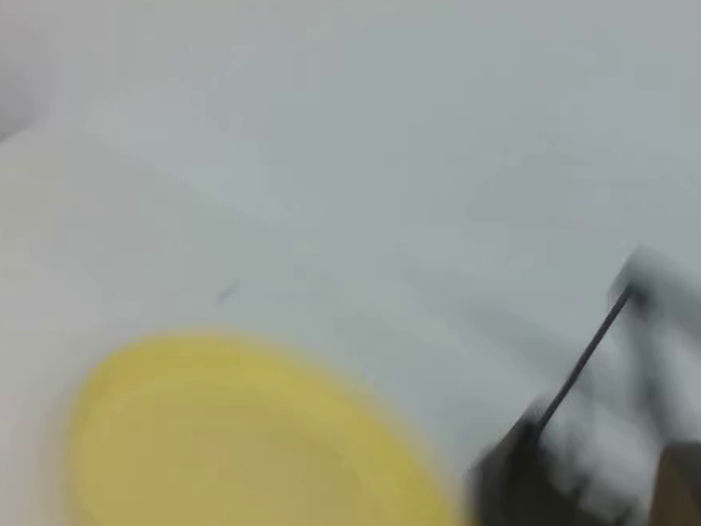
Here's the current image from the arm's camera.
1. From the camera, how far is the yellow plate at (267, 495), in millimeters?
412 millimeters
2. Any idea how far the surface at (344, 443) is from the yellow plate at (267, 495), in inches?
2.7 inches
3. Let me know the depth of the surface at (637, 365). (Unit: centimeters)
60.4 centimeters
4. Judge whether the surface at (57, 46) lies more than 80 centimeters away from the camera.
no
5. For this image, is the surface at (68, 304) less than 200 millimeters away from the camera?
no
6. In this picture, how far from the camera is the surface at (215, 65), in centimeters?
56.6 centimeters
